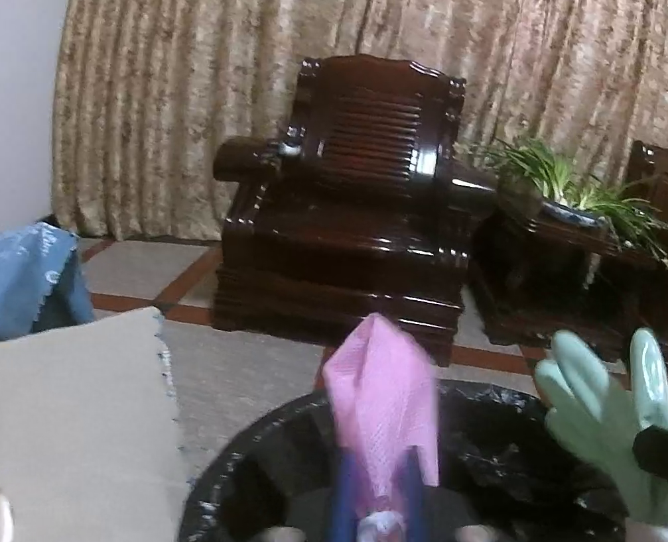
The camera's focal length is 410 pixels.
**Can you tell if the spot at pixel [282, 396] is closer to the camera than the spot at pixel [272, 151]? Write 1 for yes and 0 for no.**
1

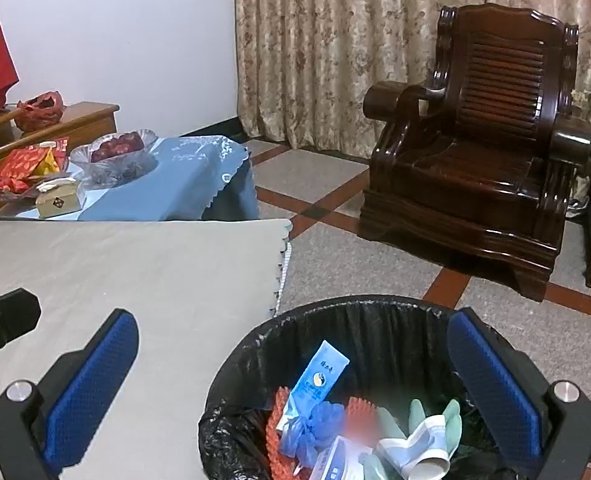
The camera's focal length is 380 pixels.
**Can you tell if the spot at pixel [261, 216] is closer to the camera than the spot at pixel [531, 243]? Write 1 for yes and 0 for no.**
0

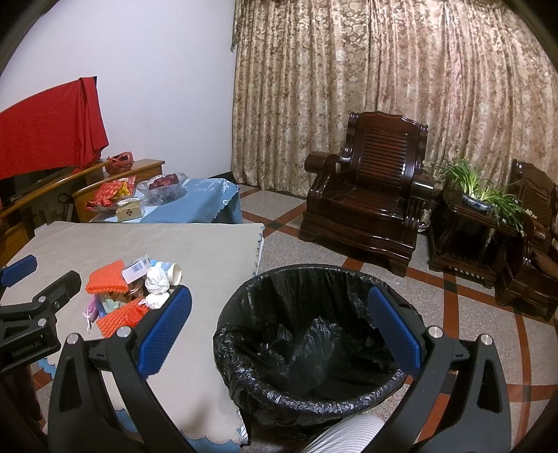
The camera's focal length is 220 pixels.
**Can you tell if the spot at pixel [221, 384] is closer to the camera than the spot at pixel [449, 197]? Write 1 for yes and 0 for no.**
1

